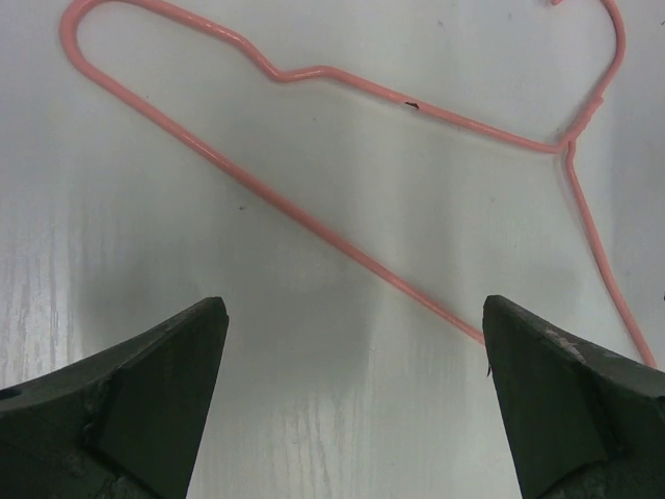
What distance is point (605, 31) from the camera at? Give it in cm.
24.3 centimetres
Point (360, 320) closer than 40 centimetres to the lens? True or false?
True
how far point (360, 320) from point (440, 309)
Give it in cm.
3.9 centimetres
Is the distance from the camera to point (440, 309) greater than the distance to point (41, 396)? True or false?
True
